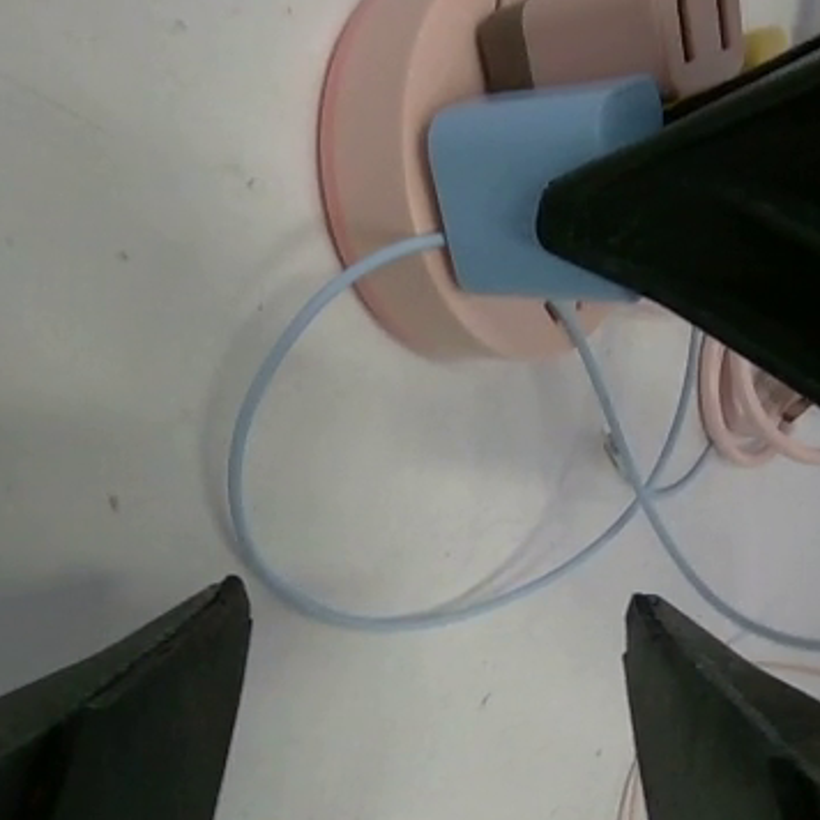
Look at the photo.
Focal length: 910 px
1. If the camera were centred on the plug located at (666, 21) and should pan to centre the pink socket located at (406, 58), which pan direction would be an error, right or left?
right
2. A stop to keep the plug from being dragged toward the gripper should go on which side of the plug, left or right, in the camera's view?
left
